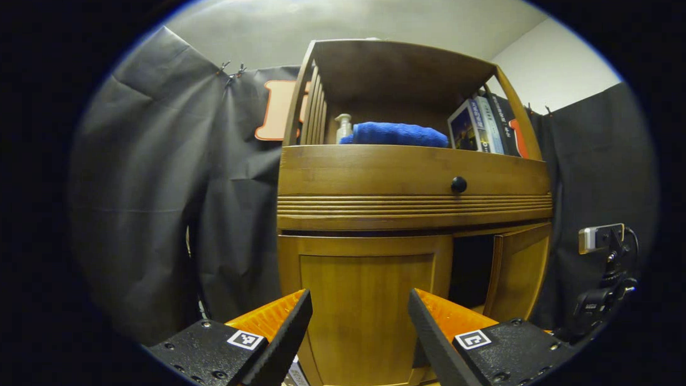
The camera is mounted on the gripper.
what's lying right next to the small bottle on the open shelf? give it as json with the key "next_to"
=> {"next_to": "blue towel"}
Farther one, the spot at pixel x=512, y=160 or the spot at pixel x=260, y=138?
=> The spot at pixel x=260, y=138 lies farther out.
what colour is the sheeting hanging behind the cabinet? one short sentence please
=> the sheeting behind the cabinet is black.
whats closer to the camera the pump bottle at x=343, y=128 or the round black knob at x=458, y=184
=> The round black knob is nearer the lens.
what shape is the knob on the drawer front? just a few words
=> round
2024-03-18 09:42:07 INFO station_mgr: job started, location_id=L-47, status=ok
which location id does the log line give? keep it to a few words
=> L-47
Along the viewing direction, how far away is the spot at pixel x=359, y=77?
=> Maybe 22.6 inches.
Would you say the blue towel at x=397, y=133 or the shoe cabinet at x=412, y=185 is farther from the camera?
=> Farther: the blue towel
